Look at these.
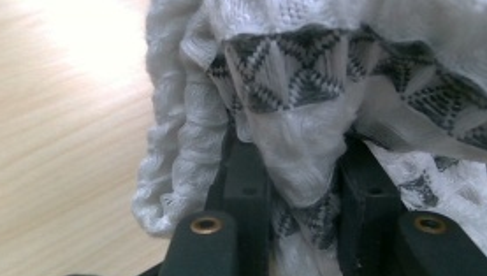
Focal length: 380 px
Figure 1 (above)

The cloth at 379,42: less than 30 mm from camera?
No
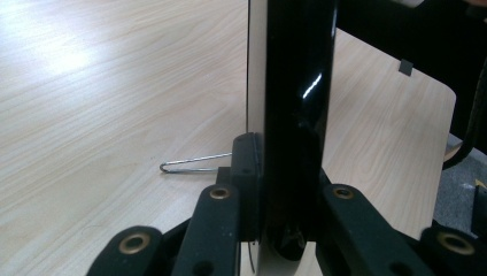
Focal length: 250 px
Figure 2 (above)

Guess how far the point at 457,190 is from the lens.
1086 mm
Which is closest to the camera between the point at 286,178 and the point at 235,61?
The point at 286,178
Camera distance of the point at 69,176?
193 mm
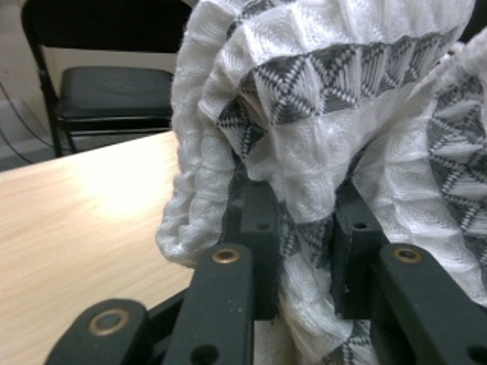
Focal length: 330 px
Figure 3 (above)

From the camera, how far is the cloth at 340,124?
82 mm
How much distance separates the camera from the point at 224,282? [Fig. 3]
63 mm
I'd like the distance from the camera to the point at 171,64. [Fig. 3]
1386 mm
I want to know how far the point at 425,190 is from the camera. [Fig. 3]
111 mm
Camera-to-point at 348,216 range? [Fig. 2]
63 mm
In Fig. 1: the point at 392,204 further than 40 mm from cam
Yes
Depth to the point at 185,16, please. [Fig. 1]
92 mm
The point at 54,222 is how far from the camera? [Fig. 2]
172 mm
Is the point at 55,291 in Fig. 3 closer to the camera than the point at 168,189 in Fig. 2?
No
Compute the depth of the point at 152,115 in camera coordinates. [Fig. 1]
246 mm
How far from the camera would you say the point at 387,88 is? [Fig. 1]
79 mm
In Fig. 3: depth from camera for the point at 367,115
88 mm
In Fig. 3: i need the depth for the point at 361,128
88 mm
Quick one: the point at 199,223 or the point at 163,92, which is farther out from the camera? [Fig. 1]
The point at 163,92
